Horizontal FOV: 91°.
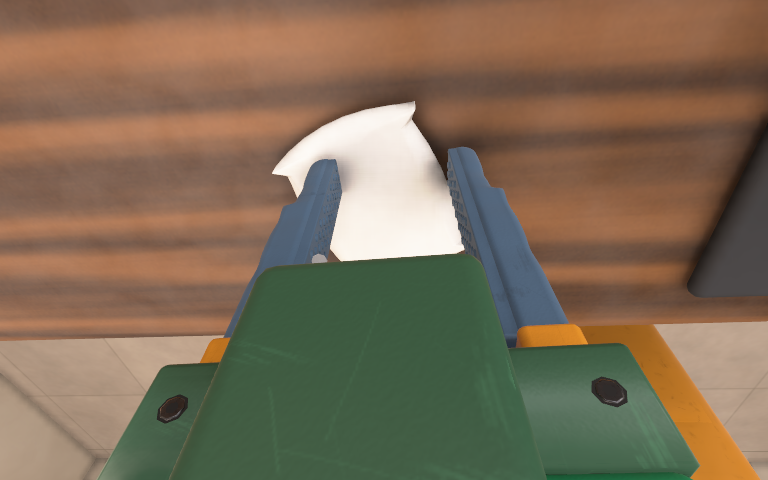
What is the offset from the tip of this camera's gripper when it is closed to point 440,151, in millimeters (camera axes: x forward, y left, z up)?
(6, -22, 10)

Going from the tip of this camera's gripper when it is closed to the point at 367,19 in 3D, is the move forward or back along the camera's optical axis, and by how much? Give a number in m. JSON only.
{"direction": "back", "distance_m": 0.024}

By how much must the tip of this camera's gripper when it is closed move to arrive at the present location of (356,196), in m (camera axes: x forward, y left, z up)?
(0.007, 0.017, -0.010)

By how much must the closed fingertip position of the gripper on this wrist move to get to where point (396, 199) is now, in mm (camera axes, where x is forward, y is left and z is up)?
(7, -2, -12)

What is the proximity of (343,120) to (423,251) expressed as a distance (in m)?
0.074

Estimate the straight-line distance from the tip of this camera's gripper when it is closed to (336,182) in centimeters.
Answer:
2.5

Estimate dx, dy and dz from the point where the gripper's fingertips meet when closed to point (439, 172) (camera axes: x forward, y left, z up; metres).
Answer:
(0.002, -0.021, 0.000)

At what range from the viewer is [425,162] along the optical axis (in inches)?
6.44

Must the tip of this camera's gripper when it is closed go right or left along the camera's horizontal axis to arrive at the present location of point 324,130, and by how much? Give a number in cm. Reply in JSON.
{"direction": "left", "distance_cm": 2.9}

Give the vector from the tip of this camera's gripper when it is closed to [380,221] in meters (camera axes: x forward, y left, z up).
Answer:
(0.015, 0.006, -0.021)

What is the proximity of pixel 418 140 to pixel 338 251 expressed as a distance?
0.070 metres

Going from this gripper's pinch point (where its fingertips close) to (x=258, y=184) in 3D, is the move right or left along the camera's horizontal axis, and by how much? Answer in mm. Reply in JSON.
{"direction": "left", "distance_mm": 66}

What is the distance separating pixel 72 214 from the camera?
0.202 m

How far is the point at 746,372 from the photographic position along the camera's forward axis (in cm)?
141.0

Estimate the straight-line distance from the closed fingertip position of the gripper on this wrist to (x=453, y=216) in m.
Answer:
0.038

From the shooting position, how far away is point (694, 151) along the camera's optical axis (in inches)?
6.54

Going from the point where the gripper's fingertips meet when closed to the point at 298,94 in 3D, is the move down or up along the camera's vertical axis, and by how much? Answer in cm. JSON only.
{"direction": "up", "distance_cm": 3.1}

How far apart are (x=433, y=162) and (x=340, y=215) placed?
0.164 feet

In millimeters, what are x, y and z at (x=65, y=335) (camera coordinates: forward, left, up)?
(264, 222, -67)

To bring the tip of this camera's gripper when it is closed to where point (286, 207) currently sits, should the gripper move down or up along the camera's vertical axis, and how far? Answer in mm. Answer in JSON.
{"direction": "down", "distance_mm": 19}
